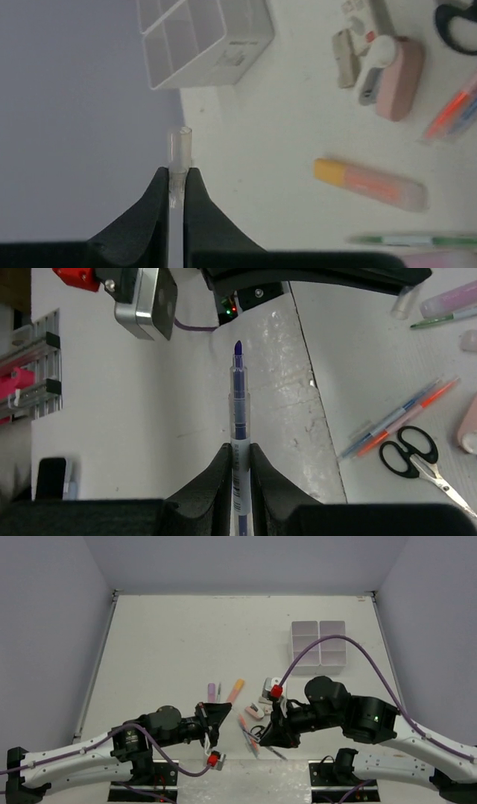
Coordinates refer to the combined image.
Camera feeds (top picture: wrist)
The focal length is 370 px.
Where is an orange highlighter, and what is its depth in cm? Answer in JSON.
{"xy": [370, 183], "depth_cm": 32.5}
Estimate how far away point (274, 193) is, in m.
0.499
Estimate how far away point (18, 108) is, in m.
0.761
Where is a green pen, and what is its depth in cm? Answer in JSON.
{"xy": [424, 239], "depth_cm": 28.6}
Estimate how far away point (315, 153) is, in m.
0.414
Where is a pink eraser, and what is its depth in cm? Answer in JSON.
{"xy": [400, 78], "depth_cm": 28.2}
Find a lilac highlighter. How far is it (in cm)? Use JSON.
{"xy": [448, 266], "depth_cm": 26.7}
